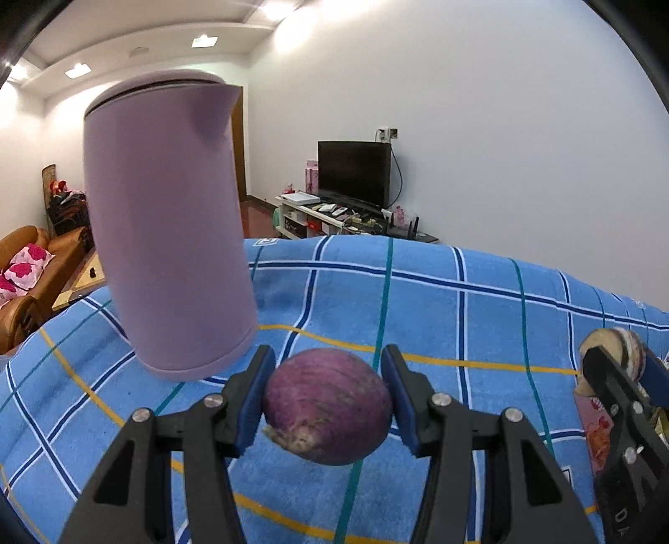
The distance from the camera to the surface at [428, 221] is 147.7 centimetres.
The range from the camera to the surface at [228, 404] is 7.4 centimetres.
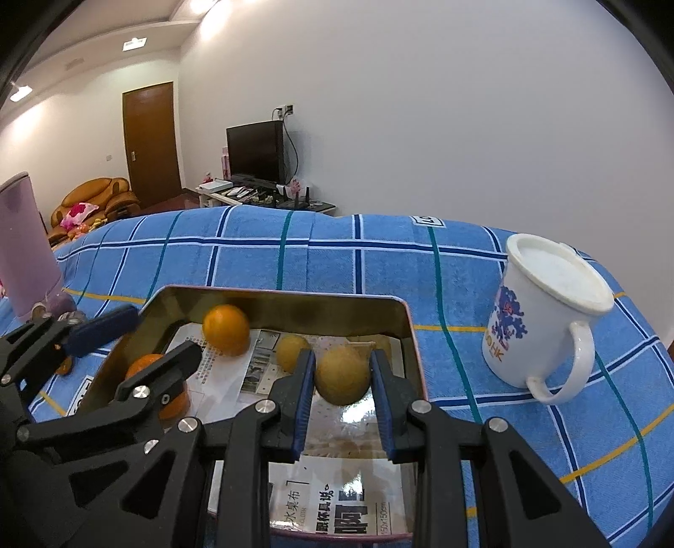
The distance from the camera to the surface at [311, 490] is 10.9 centimetres.
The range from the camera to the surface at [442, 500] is 4.0 centimetres.
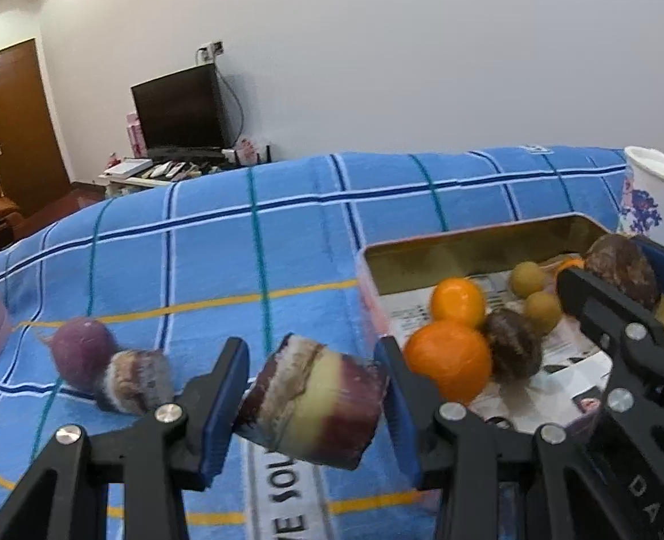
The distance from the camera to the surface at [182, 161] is 175.1 centimetres.
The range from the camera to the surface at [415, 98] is 114.6 centimetres.
